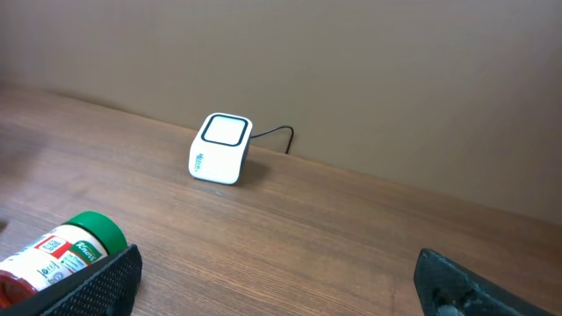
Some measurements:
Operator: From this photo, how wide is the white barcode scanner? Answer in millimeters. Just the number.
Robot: 92
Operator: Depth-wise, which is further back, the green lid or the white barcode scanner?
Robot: white barcode scanner
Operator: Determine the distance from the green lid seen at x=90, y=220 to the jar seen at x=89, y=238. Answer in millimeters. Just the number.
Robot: 22
